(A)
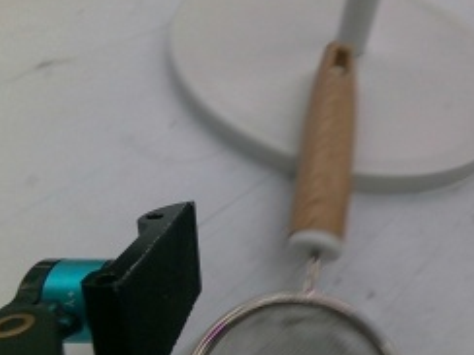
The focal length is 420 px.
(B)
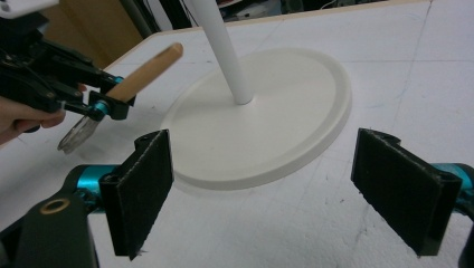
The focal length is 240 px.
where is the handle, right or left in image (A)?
right
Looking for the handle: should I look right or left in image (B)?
left
